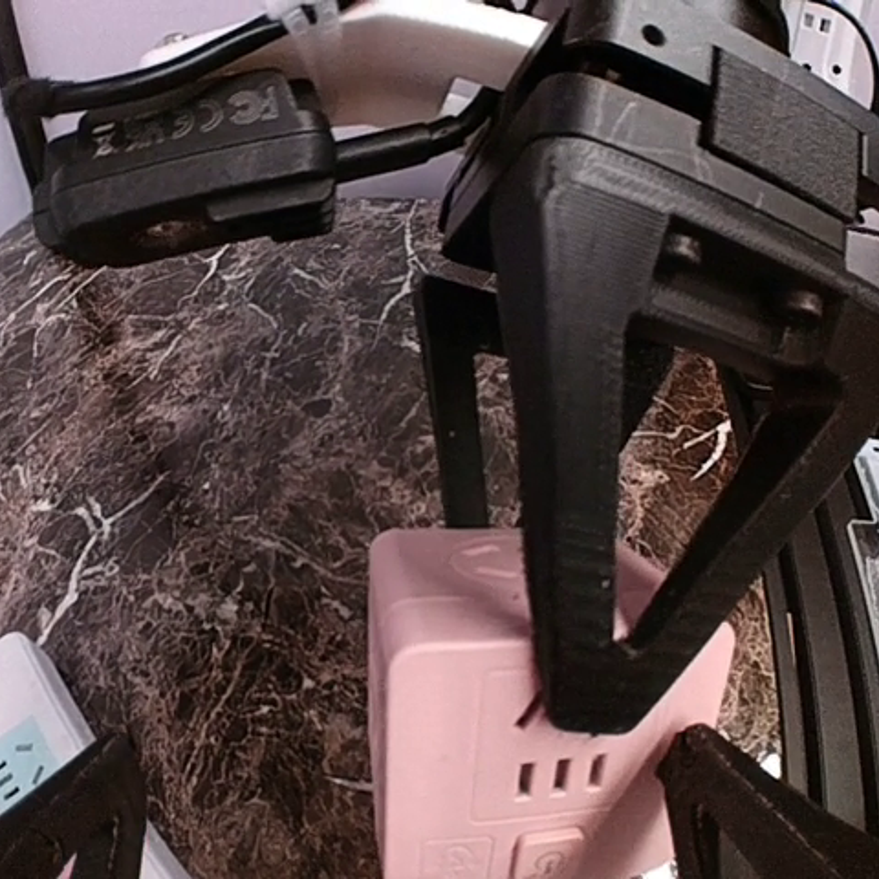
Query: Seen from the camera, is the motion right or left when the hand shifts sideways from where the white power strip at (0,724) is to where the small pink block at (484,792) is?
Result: Right
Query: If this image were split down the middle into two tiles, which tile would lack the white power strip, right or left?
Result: Right
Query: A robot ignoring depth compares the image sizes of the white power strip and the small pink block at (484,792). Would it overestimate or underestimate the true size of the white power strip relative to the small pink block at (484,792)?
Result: Underestimate
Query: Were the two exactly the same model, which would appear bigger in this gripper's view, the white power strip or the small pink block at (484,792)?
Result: The small pink block
